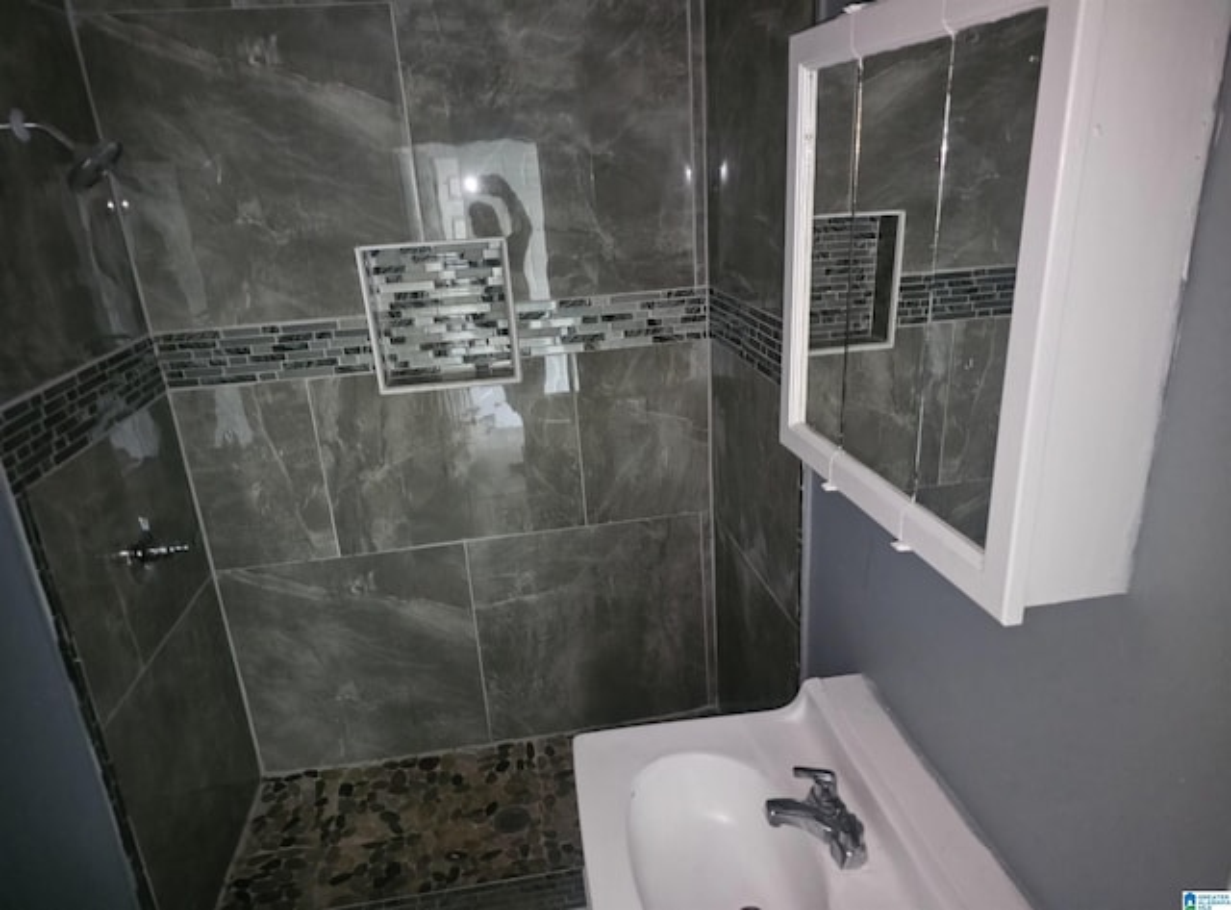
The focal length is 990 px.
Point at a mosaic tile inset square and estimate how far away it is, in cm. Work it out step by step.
Pixel: (439, 312)
Opposite edges: (356, 256), (518, 366)
Span in pixels = sqrt((518 - 356)^2 + (366 - 256)^2) = 196 px
Actual span ≈ 40.6 cm
Distance = focal length * actual span / span in pixels = 990 * 40.6 / 196 = 205.1 cm
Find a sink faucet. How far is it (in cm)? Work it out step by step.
Pixel: (824, 818)
Opposite edges: (795, 774), (866, 859)
Span in pixels = sqrt((866 - 795)^2 + (859 - 774)^2) = 111 px
Actual span ≈ 13.8 cm
Distance = focal length * actual span / span in pixels = 990 * 13.8 / 111 = 123.1 cm
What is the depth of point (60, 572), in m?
1.577
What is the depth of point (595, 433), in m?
2.169
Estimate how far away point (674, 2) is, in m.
1.904
